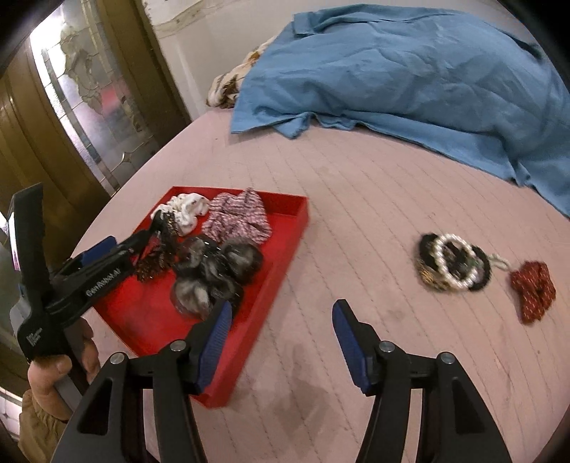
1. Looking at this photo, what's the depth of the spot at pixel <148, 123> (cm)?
Around 78.2cm.
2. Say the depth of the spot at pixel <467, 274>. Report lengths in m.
0.173m from the camera.
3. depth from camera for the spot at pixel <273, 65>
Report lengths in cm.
44.3cm from the camera.
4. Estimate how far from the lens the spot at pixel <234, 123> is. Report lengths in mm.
I'd estimate 450mm.
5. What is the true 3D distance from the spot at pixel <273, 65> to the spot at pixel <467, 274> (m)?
They're about 0.627m apart.
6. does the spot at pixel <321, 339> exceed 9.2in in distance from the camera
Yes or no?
No
